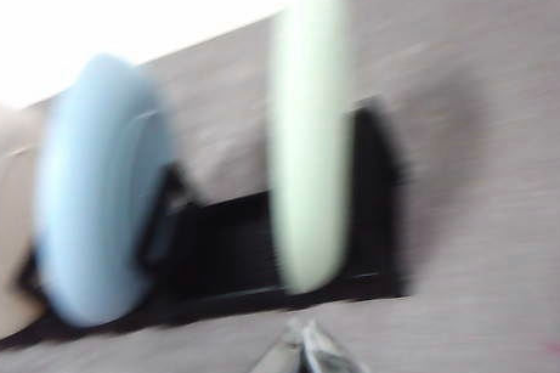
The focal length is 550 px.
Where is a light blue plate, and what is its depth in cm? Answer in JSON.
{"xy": [106, 156], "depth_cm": 33.1}
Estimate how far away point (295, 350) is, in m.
0.114
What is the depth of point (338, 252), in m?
0.325
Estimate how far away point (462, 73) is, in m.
0.488
